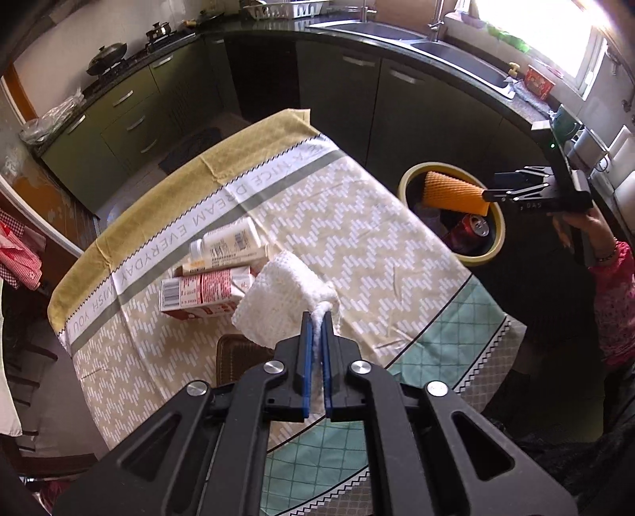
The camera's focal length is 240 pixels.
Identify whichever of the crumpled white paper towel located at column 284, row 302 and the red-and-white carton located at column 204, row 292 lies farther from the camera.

the red-and-white carton

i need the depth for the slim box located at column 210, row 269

23.9 cm

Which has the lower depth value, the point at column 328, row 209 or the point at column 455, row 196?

the point at column 328, row 209

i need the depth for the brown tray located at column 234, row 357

24.9 cm

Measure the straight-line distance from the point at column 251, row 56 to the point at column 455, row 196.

117.7 cm

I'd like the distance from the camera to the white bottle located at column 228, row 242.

26.3 cm

